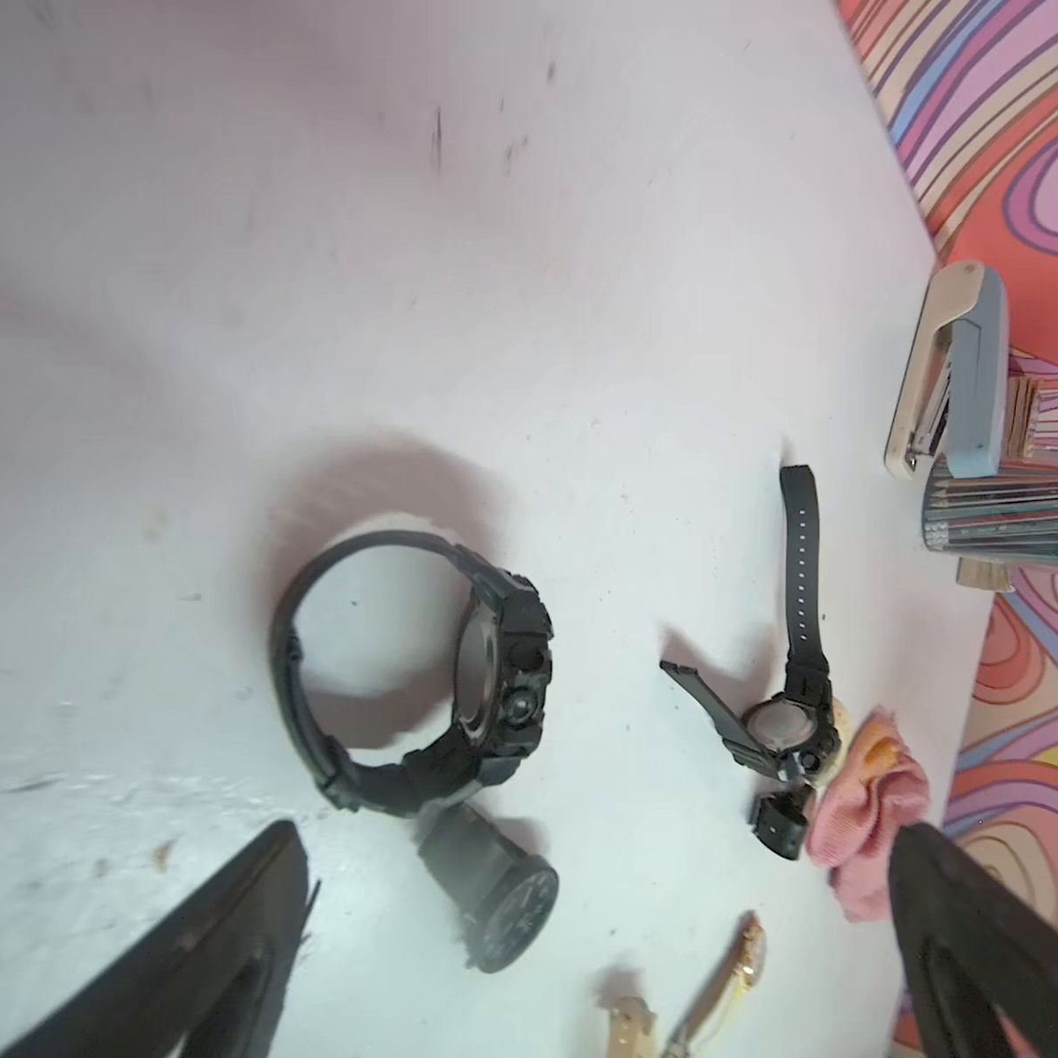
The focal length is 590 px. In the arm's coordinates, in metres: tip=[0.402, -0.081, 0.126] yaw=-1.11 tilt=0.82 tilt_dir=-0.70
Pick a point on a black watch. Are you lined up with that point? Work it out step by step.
Black watch: at (503, 663)
Where the gripper would land if lowered vertically: (328, 658)
Error right in the picture ≈ 0.030 m
Error up in the picture ≈ 0.003 m
Picture right, in the arm's axes = (cos(yaw), sin(yaw)) = (cos(-1.11), sin(-1.11)) = (0.445, -0.896)
Picture up, in the arm's axes = (-sin(yaw), cos(yaw)) = (0.896, 0.445)
Move = error right × picture right + error up × picture up = 0.030 × (0.445, -0.896) + 0.003 × (0.896, 0.445) = (0.016, -0.026) m
Goal = tip + move = (0.402, -0.081) + (0.016, -0.026) = (0.418, -0.107) m
Distance to move = √(0.016² + (-0.026)²) = 0.031 m
Lined up (within 0.02 m)? 0.031 ≥ 0.02, so no
